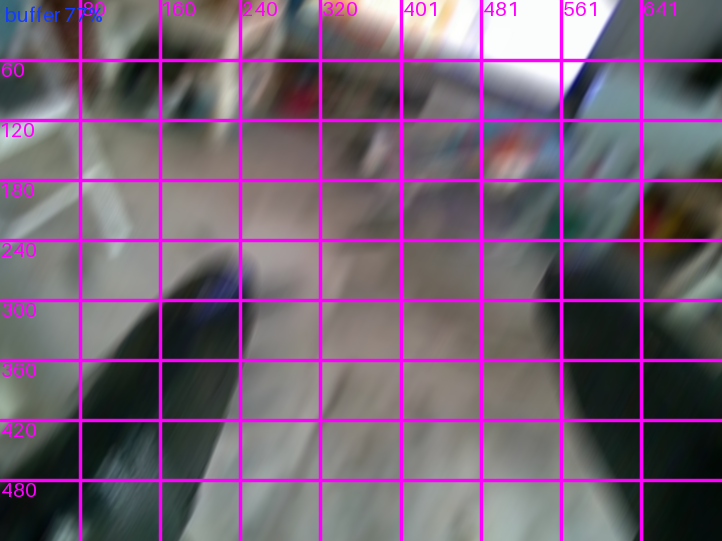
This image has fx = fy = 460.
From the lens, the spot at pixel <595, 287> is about 0.088 meters away.
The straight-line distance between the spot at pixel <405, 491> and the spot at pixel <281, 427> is 0.269 meters.
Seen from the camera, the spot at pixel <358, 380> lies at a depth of 1.024 meters.
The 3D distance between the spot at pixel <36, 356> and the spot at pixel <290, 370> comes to 0.487 meters.
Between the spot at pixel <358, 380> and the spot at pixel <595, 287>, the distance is 0.971 meters.
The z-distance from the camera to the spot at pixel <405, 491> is 0.876 meters.
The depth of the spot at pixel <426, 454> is 0.939 meters.
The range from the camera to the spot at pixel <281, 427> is 0.903 meters.
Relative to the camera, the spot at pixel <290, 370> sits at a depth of 0.998 meters.
